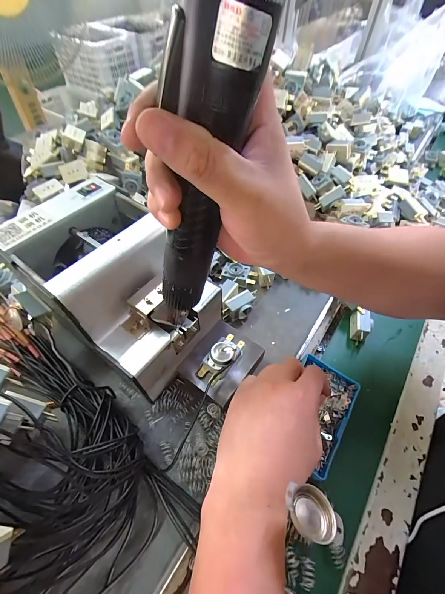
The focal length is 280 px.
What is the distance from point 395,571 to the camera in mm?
247

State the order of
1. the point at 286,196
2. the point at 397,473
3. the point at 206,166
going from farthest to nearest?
1. the point at 397,473
2. the point at 286,196
3. the point at 206,166

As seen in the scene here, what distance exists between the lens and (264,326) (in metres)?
0.361

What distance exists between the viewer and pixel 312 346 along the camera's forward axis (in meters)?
0.376

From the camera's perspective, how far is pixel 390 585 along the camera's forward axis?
0.796 feet

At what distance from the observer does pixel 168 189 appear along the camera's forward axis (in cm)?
14.0

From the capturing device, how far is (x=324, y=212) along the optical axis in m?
0.449

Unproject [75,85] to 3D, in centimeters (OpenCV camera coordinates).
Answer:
(-91.8, -132.1, 172.2)

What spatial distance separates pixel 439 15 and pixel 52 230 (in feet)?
3.795

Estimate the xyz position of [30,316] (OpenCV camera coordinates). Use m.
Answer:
(-0.179, 0.018, 0.257)

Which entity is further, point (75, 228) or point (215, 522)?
point (75, 228)

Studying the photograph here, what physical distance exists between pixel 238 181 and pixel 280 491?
0.193 metres

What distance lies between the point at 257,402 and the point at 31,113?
1.110 m

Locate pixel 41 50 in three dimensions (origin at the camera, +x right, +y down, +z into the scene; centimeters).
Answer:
(-104.8, -142.7, 159.3)

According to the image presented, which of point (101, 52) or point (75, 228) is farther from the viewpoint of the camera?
point (101, 52)

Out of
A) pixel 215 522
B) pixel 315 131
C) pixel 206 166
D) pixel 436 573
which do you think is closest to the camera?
pixel 206 166

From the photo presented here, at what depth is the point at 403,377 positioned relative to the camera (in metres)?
0.349

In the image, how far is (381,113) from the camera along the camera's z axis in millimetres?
612

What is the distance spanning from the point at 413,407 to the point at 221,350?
0.794ft

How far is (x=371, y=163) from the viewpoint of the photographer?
1.673 feet

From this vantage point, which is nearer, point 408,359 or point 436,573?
point 436,573

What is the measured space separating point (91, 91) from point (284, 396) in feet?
7.279

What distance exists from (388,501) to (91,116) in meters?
0.688
